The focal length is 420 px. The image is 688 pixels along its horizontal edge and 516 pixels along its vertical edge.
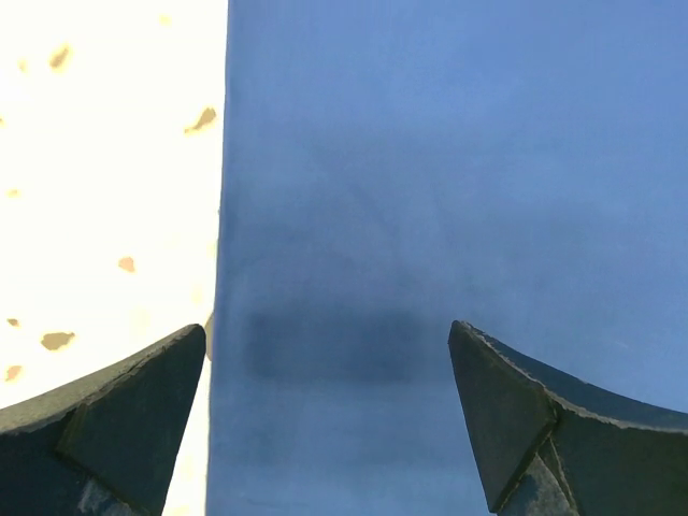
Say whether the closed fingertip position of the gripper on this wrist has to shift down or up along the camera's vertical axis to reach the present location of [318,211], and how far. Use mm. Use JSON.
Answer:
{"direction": "up", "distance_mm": 46}

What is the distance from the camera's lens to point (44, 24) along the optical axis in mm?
190

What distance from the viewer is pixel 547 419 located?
0.260 feet

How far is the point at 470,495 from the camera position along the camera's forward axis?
0.181 meters

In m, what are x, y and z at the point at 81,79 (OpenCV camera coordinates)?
(-0.124, -0.084, 0.190)

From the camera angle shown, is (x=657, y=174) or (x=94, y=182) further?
(x=94, y=182)

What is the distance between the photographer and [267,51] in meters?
0.177

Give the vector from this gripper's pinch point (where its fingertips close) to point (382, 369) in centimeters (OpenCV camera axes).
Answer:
(2.2, 2.2, 3.4)

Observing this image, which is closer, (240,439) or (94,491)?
(94,491)

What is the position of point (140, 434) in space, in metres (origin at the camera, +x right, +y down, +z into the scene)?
(-0.051, 0.042, 0.100)

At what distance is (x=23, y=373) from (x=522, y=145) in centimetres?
25.3

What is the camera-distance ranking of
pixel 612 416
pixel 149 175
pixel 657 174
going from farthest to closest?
pixel 149 175, pixel 657 174, pixel 612 416

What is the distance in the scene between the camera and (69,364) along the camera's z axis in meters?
0.199

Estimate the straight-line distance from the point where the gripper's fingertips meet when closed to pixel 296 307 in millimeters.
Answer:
39

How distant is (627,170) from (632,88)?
0.032 m

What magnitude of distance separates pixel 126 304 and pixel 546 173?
19.5cm

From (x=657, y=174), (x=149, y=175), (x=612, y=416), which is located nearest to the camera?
(x=612, y=416)

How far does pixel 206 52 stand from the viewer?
0.184 m

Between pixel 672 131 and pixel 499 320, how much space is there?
10.2 cm

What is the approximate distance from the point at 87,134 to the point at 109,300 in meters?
0.077

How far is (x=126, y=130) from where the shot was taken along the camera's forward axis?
18.9 cm

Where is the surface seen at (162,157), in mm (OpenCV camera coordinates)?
(-85, -47, 189)

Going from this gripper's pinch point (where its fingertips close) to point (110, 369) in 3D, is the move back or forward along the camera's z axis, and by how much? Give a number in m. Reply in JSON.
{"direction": "back", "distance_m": 0.046}

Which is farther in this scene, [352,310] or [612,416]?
[352,310]

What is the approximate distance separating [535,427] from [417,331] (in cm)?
9.6

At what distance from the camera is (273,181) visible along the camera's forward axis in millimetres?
181

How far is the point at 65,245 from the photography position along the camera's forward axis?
0.641 ft
